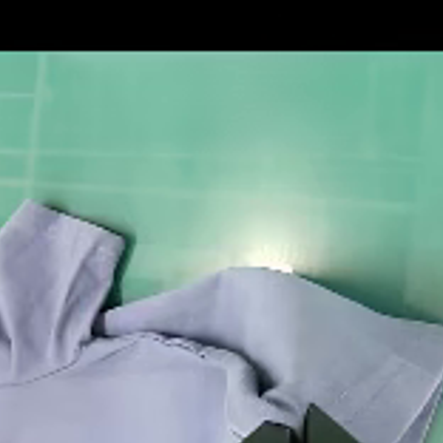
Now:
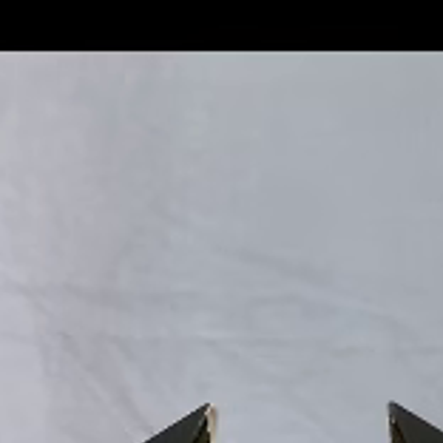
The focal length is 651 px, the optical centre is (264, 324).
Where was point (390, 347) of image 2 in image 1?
out of view
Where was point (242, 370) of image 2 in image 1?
out of view
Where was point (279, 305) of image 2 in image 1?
hidden
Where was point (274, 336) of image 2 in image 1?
out of view
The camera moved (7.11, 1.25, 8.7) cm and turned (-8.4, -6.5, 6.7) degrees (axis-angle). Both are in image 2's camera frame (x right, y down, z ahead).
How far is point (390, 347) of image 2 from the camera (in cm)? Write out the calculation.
Match in image 1: out of view, so can't triangulate
Estimated depth ≈ 34.5 cm
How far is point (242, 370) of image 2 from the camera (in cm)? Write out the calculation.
Match in image 1: out of view, so can't triangulate
Estimated depth ≈ 38.4 cm
